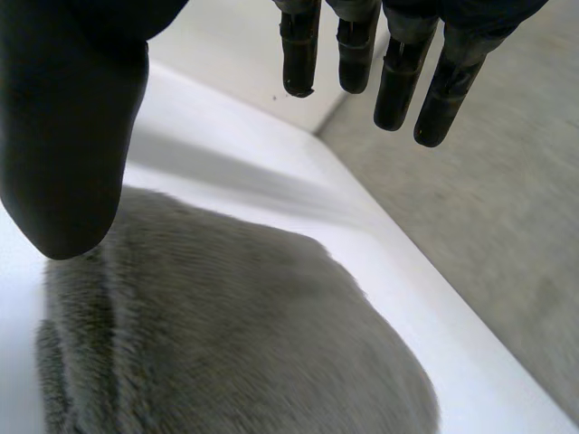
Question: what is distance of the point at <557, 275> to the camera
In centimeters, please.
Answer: About 54.2 centimeters

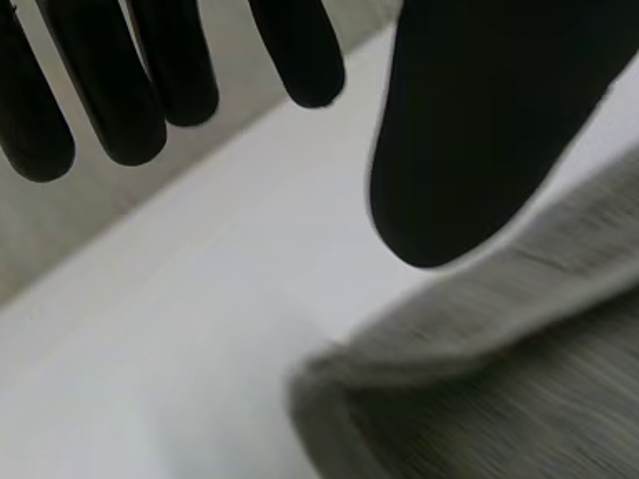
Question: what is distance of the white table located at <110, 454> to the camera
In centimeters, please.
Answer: About 36.7 centimeters

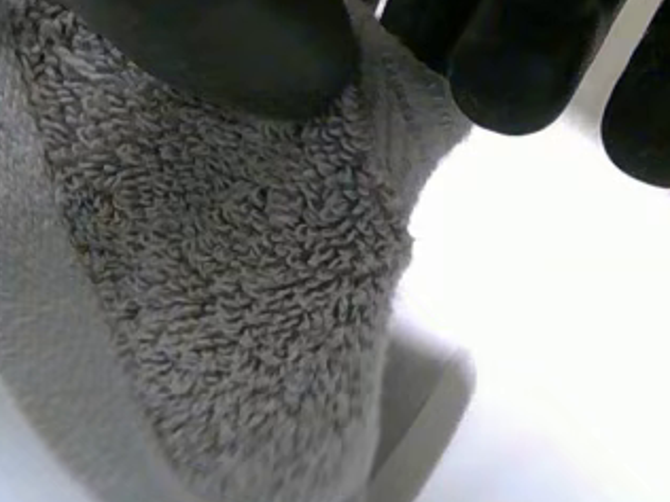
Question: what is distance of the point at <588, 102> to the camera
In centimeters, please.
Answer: About 69.5 centimeters

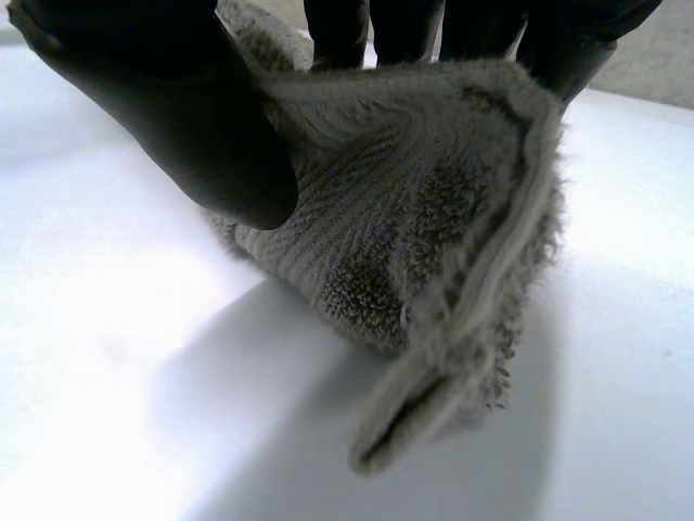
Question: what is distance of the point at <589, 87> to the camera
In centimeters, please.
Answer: About 60.8 centimeters

